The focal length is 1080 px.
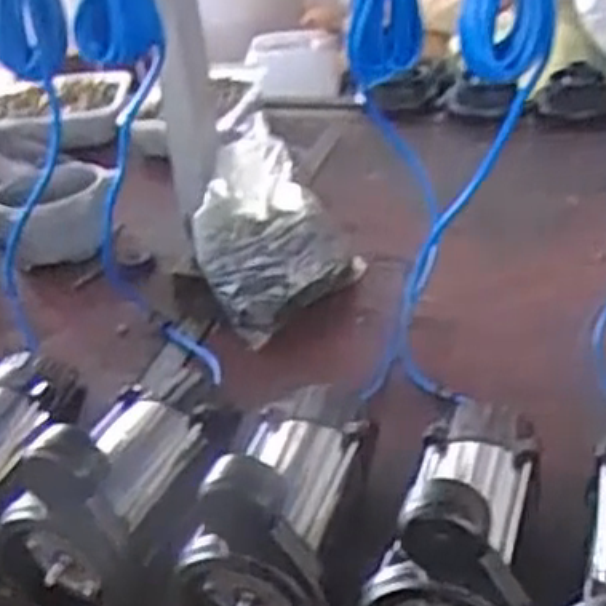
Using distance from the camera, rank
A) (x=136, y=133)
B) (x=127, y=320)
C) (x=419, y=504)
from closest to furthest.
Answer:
1. (x=419, y=504)
2. (x=127, y=320)
3. (x=136, y=133)

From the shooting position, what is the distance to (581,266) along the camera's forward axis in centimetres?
118.4

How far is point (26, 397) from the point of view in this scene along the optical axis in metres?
0.92

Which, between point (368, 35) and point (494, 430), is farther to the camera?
point (368, 35)

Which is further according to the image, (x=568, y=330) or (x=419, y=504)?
(x=568, y=330)

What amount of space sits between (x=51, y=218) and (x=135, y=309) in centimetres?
18.8

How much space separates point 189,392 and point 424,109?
81.6cm

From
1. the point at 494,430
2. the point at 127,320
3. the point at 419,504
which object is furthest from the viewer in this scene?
the point at 127,320

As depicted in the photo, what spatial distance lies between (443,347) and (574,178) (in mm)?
372

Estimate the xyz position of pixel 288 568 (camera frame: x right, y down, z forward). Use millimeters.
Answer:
(-10, 175, 699)

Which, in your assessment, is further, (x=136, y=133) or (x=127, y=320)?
(x=136, y=133)

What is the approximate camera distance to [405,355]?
109.4 centimetres

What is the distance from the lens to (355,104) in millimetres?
1622

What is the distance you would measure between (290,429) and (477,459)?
149 mm

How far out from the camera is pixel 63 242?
4.179ft

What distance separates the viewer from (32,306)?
1271 millimetres

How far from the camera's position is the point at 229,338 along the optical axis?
113.9 cm

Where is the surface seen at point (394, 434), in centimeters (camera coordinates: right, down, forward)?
(8.5, 12.3, 100.6)

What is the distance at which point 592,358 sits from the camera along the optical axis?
101.1 cm

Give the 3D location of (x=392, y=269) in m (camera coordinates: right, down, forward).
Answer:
(0.101, -0.037, 1.232)

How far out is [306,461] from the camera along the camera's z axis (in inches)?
33.42

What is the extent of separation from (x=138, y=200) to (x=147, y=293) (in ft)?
1.34

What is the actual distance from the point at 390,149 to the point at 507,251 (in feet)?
0.86
